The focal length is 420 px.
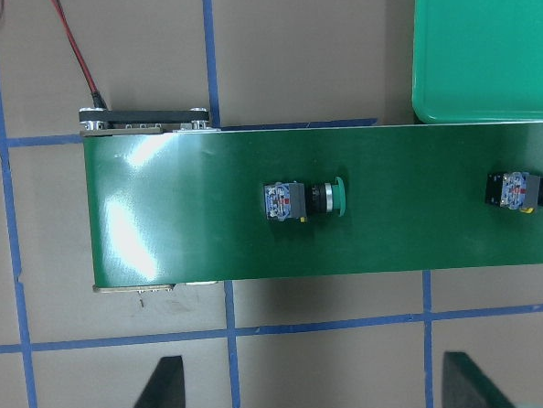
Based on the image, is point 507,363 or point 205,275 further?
point 507,363

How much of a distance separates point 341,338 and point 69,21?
48.1 centimetres

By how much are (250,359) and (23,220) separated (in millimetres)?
311

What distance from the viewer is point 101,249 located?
0.421m

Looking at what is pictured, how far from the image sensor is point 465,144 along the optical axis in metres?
0.426

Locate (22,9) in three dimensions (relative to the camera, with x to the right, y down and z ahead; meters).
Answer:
(-0.273, -0.213, 0.470)

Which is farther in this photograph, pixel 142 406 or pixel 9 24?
pixel 9 24

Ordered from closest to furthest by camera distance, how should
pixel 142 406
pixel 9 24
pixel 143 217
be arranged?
pixel 142 406 < pixel 143 217 < pixel 9 24

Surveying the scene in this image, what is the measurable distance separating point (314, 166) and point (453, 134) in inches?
5.69

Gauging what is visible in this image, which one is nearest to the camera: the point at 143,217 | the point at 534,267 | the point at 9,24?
the point at 143,217

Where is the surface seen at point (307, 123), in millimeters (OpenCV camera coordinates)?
(42, -93, 493)

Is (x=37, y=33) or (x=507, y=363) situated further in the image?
(x=507, y=363)

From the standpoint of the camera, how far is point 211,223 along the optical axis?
423 mm

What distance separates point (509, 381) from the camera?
1.737ft

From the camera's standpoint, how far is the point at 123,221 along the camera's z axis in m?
0.420

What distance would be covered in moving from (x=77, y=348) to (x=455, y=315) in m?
0.461

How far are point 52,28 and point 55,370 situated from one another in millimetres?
394

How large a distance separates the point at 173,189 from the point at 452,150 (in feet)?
0.927

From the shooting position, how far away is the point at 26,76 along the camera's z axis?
1.564 ft

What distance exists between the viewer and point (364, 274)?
20.08 inches

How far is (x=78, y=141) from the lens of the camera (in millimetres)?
485

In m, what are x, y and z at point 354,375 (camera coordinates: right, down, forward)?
(0.102, 0.213, 0.521)

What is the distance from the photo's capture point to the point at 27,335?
50.1 cm
